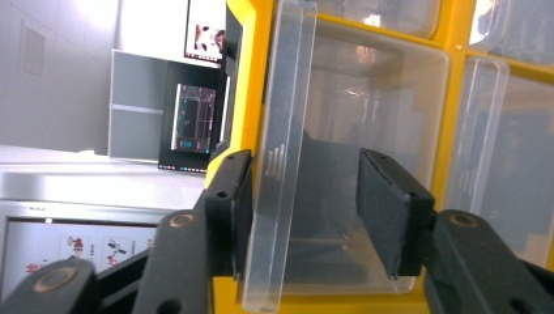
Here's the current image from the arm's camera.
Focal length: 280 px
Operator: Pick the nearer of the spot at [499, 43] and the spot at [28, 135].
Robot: The spot at [499, 43].
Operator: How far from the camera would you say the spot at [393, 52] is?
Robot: 126 millimeters.
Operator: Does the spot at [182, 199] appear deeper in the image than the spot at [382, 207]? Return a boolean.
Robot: True
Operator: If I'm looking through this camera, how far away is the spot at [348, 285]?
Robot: 125 millimeters.
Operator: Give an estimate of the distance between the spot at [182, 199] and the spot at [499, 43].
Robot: 1230 millimeters.
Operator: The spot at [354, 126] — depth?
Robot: 121 millimeters.
